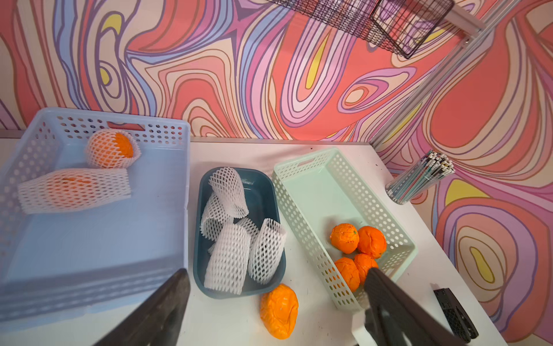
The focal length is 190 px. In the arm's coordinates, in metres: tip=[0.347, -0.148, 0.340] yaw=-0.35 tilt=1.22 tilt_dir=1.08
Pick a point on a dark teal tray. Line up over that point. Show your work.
Dark teal tray: at (262, 185)
Spot straight below the gripper: (209, 332)
Offset right in the picture ~ 0.063 m
Offset up in the picture ~ 0.268 m
Picture right, in the arm's axes = (cos(yaw), sin(yaw)) = (cos(-0.35), sin(-0.35)) = (0.939, -0.343)
Picture up, in the arm's axes = (-sin(yaw), cos(yaw)) = (0.343, 0.939)
Move = offset right * picture right + offset up * picture up = 0.063 * (0.939, -0.343) + 0.268 * (0.343, 0.939) = (0.151, 0.230) m
New position = tip + move = (0.347, -0.148) + (0.151, 0.230) = (0.498, 0.082) m
Length of the move = sqrt(0.151**2 + 0.230**2) = 0.275 m
Lined up before the move (within 0.02 m)? 0.275 >= 0.02, so no
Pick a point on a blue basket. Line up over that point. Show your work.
Blue basket: at (98, 240)
Spot straight below the gripper: (209, 332)
Offset right in the picture ~ -0.216 m
Offset up in the picture ~ 0.115 m
Picture right, in the arm's axes = (cos(yaw), sin(yaw)) = (cos(-0.35), sin(-0.35)) = (0.939, -0.343)
Picture up, in the arm's axes = (-sin(yaw), cos(yaw)) = (0.343, 0.939)
Move = offset right * picture right + offset up * picture up = -0.216 * (0.939, -0.343) + 0.115 * (0.343, 0.939) = (-0.163, 0.182) m
New position = tip + move = (0.347, -0.148) + (-0.163, 0.182) = (0.184, 0.034) m
Length of the move = sqrt((-0.163)**2 + 0.182**2) = 0.244 m
Lined up before the move (within 0.02 m)? 0.244 >= 0.02, so no
